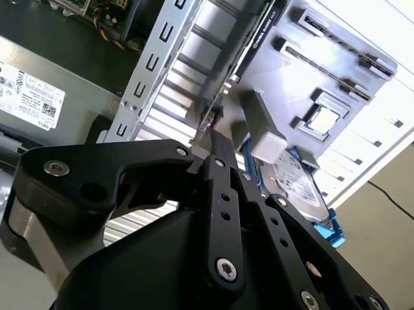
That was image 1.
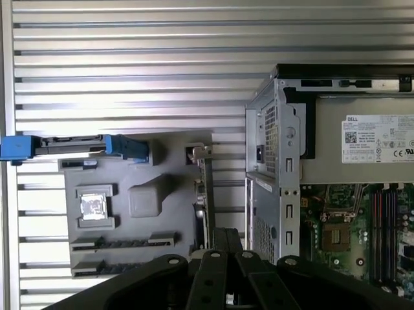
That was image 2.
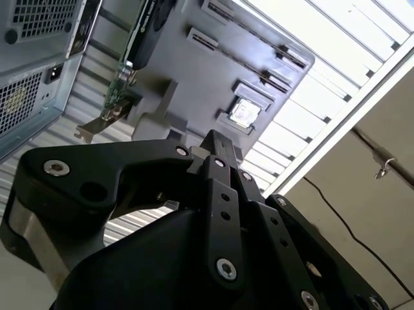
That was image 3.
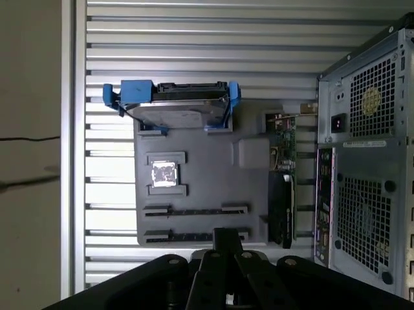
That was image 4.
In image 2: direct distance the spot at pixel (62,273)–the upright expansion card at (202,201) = 25.6 cm.
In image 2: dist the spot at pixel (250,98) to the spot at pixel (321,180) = 18.9 cm.
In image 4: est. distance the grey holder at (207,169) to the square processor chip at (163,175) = 6.2 cm.
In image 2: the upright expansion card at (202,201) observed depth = 30.8 cm.
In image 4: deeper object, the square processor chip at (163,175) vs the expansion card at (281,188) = The square processor chip.
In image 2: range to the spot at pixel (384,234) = 36.5 cm.
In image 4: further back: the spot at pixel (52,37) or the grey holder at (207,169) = The spot at pixel (52,37).
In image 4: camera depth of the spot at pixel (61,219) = 37.6 cm.
